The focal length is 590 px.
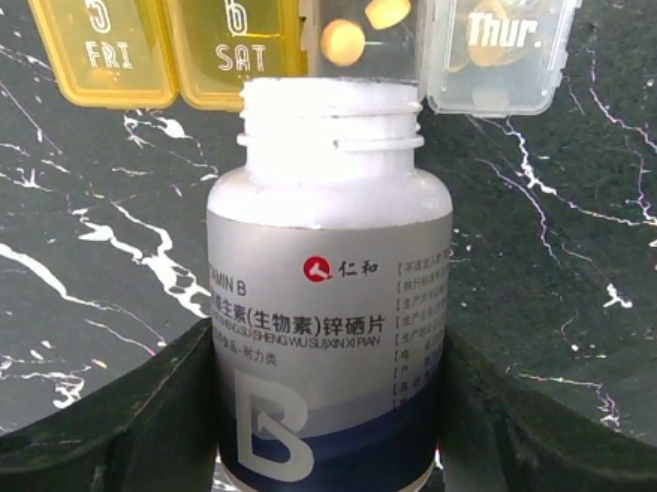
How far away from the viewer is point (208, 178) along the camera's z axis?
0.187 m

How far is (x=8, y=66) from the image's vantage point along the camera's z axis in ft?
0.540

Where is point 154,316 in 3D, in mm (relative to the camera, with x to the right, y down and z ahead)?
(-70, 29, 239)

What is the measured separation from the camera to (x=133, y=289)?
0.747 ft

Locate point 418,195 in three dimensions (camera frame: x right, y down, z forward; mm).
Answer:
(17, -9, 108)

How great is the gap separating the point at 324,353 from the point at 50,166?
12.8 cm

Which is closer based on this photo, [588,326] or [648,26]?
[648,26]

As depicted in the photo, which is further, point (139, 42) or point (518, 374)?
point (518, 374)

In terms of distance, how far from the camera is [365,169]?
106 mm

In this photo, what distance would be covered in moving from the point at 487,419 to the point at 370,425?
3.7 cm

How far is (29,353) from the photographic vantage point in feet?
0.872

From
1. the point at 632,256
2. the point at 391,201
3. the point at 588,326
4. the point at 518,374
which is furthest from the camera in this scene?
the point at 518,374

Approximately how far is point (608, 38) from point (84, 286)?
197 mm

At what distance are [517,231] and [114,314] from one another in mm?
160

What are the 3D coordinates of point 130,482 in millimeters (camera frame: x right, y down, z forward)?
(-22, 26, 65)

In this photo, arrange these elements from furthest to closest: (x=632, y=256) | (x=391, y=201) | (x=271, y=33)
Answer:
(x=632, y=256)
(x=271, y=33)
(x=391, y=201)

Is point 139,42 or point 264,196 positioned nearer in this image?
point 264,196

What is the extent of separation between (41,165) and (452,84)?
133 millimetres

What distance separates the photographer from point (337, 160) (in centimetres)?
10.4

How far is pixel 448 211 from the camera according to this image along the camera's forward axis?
115 millimetres

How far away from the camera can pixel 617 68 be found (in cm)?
15.0

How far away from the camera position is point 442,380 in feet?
0.325

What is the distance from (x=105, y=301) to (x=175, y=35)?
5.44 inches
